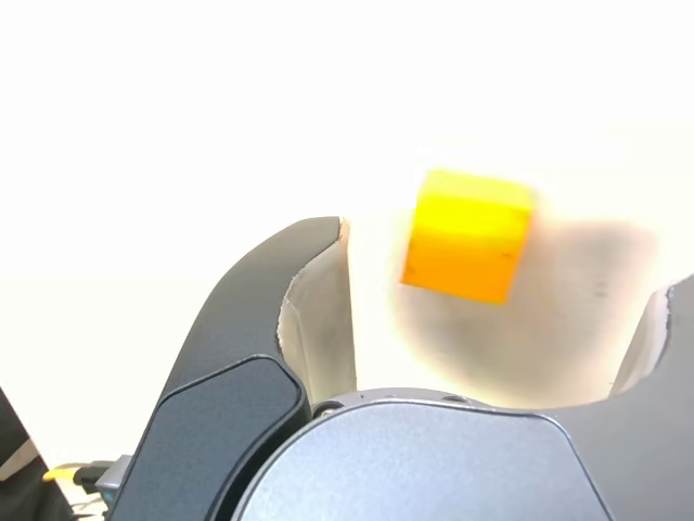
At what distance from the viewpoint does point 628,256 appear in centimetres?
16.8

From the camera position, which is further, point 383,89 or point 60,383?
point 60,383

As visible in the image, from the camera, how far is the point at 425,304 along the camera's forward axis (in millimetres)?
206

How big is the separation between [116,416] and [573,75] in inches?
14.04

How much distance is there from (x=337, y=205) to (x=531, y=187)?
8.3cm

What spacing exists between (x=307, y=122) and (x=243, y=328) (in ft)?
0.429

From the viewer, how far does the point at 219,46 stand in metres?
0.183

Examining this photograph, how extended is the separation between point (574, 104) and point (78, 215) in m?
0.262

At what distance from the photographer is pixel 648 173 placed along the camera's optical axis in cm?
15.6

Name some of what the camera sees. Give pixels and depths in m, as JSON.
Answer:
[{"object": "yellow cube", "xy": [468, 233], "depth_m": 0.147}]

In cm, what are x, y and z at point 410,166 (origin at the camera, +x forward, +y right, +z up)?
(18.0, 2.8, 4.0)

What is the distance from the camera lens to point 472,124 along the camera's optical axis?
16.7 centimetres

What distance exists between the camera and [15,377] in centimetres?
34.0

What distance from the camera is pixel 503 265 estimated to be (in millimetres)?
147

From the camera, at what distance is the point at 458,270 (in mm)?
152

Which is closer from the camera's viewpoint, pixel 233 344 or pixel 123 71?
pixel 233 344

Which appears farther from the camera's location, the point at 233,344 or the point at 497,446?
the point at 233,344

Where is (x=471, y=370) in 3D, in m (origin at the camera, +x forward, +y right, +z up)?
(0.213, 0.064, -0.055)
